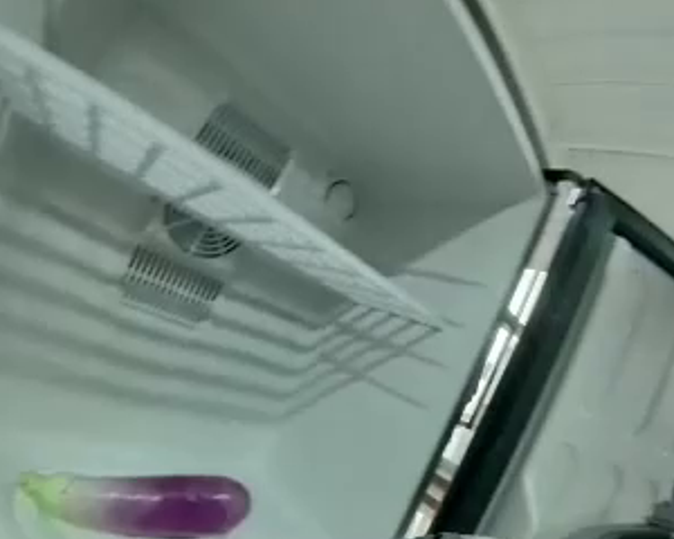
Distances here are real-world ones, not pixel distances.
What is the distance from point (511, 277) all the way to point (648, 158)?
257.5 cm

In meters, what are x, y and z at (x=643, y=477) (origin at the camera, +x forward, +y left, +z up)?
(0.199, -0.294, -0.188)

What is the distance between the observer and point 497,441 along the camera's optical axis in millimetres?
223

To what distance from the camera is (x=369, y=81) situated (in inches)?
11.05

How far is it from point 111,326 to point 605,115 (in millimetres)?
2627

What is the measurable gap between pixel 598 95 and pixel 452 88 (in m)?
2.29

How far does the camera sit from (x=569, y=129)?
2.08 meters

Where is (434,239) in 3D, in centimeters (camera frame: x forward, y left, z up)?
(36.3, -10.3, 3.5)

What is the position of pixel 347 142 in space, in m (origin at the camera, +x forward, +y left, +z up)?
(0.365, -0.007, 0.132)

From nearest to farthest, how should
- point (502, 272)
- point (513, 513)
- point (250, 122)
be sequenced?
point (513, 513) → point (502, 272) → point (250, 122)

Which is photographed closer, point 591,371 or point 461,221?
point 591,371

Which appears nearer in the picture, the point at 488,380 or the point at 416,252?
the point at 488,380

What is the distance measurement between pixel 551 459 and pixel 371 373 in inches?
7.76

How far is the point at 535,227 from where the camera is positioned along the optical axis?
0.29 m

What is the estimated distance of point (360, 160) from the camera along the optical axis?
384 mm

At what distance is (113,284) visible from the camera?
0.30 metres

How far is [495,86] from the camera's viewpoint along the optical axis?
231 mm

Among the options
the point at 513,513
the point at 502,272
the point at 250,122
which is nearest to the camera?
the point at 513,513

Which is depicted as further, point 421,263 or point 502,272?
point 421,263

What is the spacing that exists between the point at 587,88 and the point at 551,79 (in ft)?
0.75

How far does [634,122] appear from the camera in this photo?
166.4 centimetres

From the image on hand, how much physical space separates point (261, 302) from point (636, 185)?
2.93 m

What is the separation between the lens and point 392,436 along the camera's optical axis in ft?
0.95
